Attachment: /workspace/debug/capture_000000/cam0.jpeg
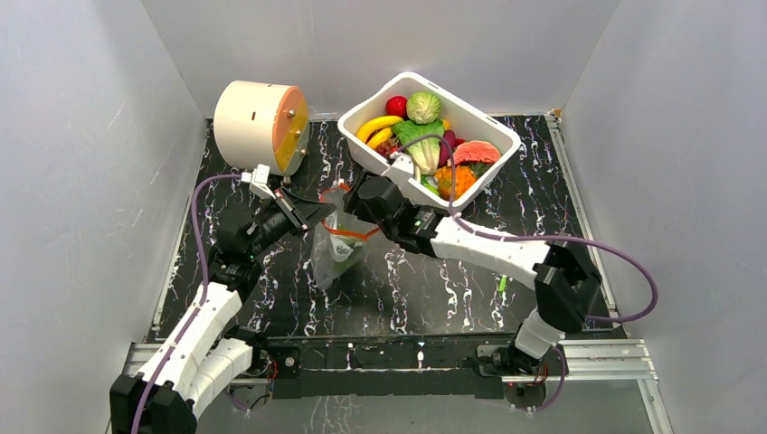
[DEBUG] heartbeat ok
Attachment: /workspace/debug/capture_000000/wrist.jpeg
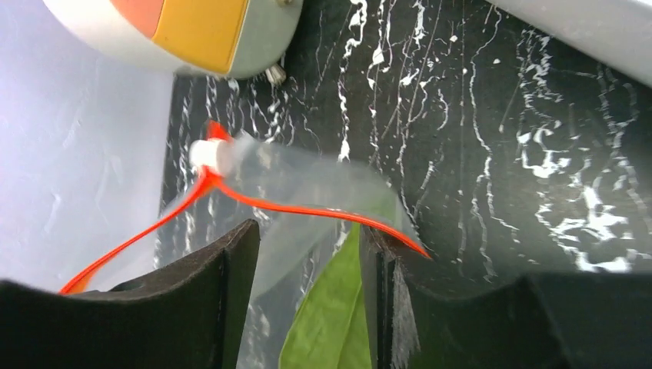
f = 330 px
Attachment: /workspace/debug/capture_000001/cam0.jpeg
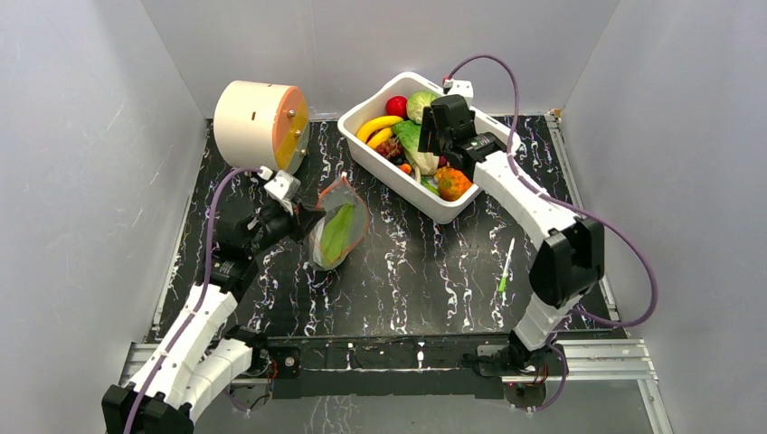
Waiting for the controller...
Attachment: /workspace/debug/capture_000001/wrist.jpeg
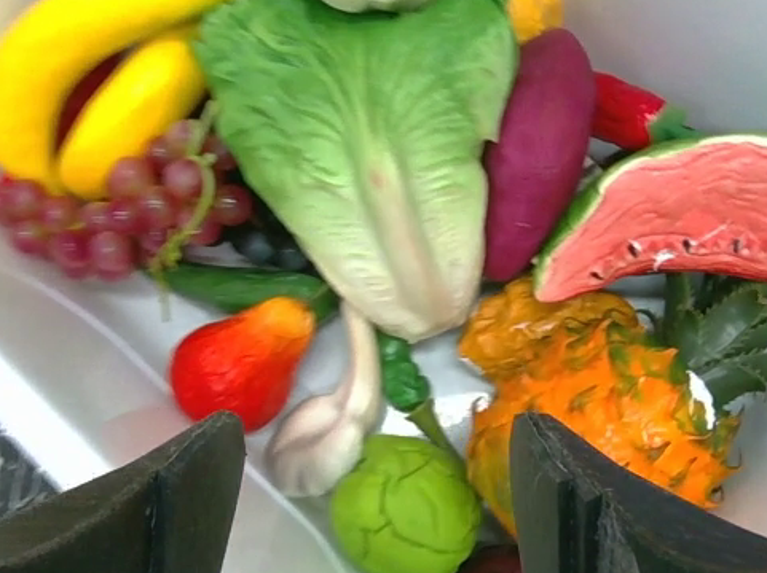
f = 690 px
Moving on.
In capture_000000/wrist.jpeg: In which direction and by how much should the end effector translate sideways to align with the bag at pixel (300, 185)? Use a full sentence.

The side-to-side move that centers the gripper on the bag at pixel (300, 185) is 2.0 centimetres left.

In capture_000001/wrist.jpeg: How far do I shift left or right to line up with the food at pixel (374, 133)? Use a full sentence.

The lateral move that lines the hand up with the food at pixel (374, 133) is 0.4 centimetres left.

